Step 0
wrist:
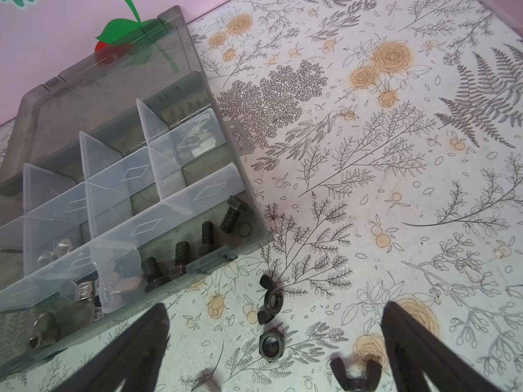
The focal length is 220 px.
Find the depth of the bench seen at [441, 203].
Roughly 19.3cm.
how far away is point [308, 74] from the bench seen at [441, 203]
About 20.1cm.
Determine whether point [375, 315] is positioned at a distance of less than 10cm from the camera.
No.
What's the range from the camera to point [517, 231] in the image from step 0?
The depth is 17.2cm.
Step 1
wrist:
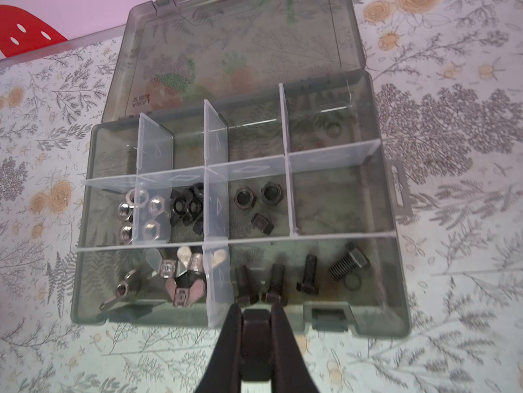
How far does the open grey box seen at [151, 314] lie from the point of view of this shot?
20.9cm, roughly.
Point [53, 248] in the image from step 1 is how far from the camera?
Roughly 29.7cm.
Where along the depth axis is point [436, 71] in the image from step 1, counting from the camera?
Approximately 22.2cm.
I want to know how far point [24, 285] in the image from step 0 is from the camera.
Roughly 22.7cm.
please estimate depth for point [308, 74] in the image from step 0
27.2cm from the camera.
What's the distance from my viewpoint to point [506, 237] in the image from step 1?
Its depth is about 18.8cm.
